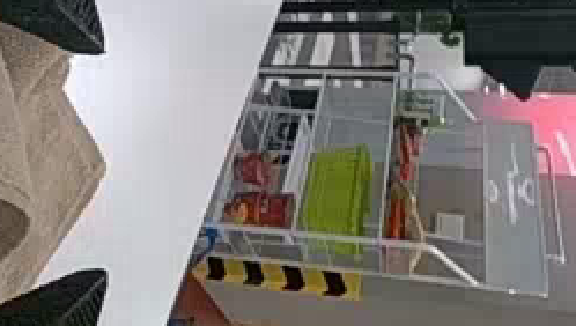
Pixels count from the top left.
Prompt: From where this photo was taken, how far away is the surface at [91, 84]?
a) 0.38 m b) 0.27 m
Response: a) 0.38 m

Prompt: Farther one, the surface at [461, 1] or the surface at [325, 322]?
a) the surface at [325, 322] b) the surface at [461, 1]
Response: a) the surface at [325, 322]

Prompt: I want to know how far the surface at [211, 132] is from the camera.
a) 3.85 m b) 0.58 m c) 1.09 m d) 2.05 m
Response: b) 0.58 m

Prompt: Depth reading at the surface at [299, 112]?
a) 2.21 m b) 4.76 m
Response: a) 2.21 m

